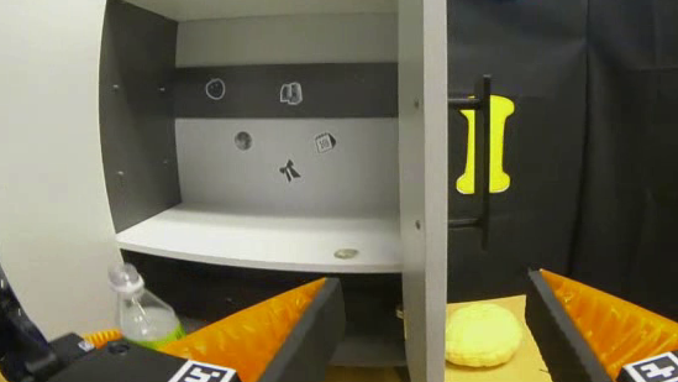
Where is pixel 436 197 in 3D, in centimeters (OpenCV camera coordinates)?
(6.2, 0.6, 25.2)

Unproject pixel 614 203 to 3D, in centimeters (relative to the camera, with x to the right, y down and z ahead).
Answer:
(80.3, 8.5, 98.2)

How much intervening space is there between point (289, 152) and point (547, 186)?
805 mm

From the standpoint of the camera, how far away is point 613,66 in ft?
3.00

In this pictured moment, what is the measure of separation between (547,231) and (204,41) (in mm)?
1168

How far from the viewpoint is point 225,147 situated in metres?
0.85

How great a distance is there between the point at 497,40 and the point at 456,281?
860 mm

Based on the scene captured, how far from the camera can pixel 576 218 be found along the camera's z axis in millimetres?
1143

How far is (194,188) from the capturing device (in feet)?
2.87

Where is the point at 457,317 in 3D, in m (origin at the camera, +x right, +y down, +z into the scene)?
(0.240, 0.325, 0.812)

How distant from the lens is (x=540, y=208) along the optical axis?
114.2 centimetres

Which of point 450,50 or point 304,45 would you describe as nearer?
point 304,45

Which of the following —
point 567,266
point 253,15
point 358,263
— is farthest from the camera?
point 567,266

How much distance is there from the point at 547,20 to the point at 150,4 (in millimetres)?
1102

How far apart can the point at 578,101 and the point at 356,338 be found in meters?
1.01

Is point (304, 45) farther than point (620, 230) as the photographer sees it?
No

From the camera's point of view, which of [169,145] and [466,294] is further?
[466,294]

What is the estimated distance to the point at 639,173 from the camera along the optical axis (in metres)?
0.88

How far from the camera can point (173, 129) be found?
0.83 m

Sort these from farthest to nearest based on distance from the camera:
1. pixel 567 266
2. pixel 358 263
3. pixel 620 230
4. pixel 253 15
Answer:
pixel 567 266 > pixel 620 230 > pixel 253 15 > pixel 358 263

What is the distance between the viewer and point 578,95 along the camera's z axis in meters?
1.04

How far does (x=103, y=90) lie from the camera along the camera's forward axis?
1.792ft

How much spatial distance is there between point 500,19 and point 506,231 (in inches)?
29.65
